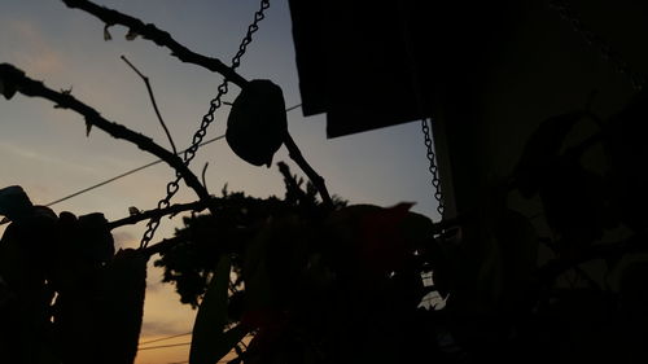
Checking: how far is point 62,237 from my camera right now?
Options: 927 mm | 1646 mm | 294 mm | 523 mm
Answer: 523 mm
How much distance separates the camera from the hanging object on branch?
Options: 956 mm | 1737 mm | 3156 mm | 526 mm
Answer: 526 mm
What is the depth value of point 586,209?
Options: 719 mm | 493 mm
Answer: 493 mm
